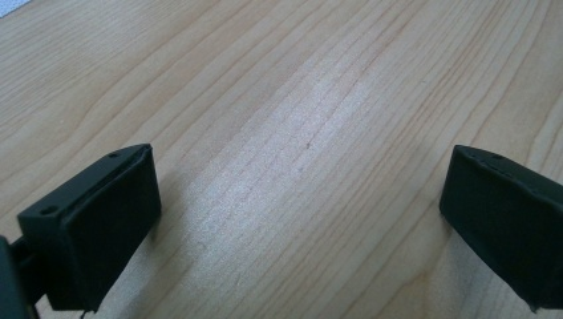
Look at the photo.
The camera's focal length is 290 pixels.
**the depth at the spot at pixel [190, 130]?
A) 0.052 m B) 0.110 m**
B

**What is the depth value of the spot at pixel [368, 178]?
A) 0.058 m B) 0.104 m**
B

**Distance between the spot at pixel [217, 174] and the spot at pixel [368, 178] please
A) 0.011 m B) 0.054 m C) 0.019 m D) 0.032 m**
B

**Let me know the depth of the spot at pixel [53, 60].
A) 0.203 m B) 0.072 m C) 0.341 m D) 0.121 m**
D

